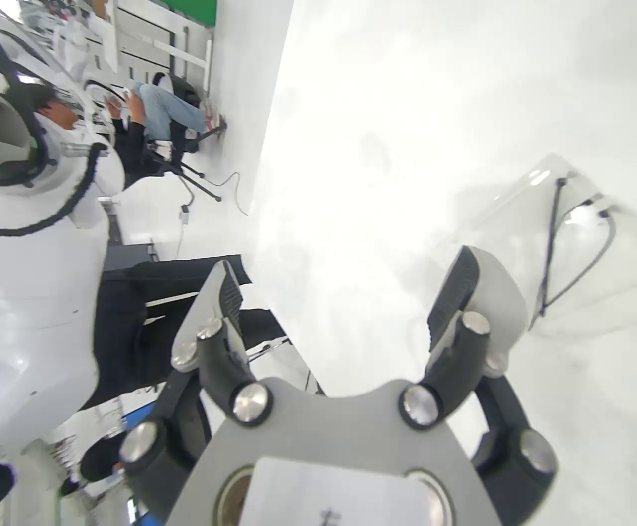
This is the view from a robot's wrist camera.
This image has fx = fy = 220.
Quick one: depth of pixel (308, 216)? Answer in a sentence.
The photo places pixel (308, 216) at a depth of 32.8 cm.
Camera distance of pixel (534, 32)? Answer in a sentence.
From where the picture was taken, pixel (534, 32) is about 15.2 cm away.
At what distance from the camera does pixel (201, 241) appear? Answer in a sentence.
The estimated depth of pixel (201, 241) from the camera is 262.0 cm.
Is it pixel (154, 432) or pixel (425, 199) that's closer to the camera? Answer in a sentence.
From the camera's viewpoint, the closer of pixel (154, 432) and pixel (425, 199) is pixel (154, 432).
Depth reading at pixel (176, 264)? Answer in a sentence.
The camera sees pixel (176, 264) at a depth of 77.3 cm.
Depth estimate for pixel (191, 434), please. Answer in a sentence.
Pixel (191, 434) appears at a camera distance of 6.5 cm.
